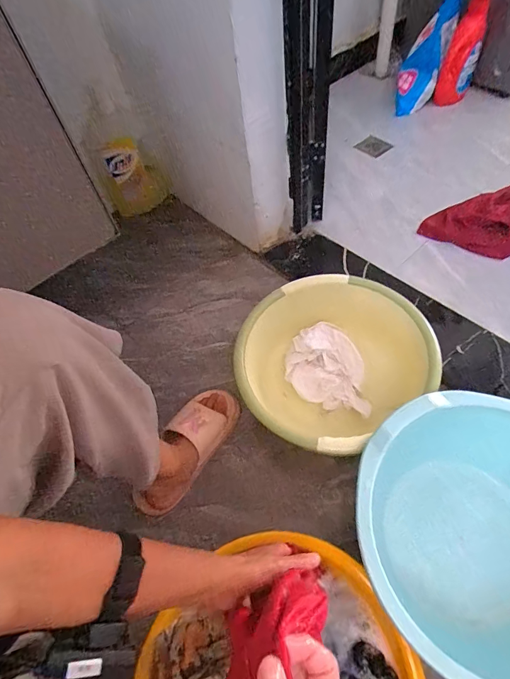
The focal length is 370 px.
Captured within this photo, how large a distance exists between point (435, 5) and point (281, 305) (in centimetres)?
144.8

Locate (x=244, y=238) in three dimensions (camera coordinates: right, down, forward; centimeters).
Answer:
(-2.3, -27.8, 104.5)

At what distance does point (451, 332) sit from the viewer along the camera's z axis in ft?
2.62

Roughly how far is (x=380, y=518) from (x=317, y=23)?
933 mm

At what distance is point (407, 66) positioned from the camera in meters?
1.29

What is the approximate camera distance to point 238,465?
28.79 inches

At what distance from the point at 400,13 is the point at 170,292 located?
1.42 metres

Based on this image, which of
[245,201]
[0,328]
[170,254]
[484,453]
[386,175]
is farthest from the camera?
[386,175]

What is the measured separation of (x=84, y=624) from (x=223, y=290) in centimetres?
76.4

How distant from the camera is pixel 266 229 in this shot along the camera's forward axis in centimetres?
101.4

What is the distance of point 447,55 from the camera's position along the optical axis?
128.3 centimetres

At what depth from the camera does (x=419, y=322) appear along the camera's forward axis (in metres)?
0.71

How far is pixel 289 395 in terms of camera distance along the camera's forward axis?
774 mm

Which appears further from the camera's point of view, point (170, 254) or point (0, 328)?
point (170, 254)

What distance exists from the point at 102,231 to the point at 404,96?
1227 mm

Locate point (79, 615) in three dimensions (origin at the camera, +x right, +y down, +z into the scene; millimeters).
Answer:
(-141, 225, 305)

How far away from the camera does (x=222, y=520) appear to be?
693 mm

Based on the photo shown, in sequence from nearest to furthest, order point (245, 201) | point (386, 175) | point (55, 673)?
1. point (55, 673)
2. point (245, 201)
3. point (386, 175)

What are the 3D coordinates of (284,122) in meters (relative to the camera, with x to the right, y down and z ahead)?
(0.067, -0.465, 0.813)

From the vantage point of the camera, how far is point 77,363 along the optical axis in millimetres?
437

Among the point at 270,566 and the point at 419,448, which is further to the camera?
the point at 419,448

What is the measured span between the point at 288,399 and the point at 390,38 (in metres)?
1.59

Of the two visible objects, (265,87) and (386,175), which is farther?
(386,175)
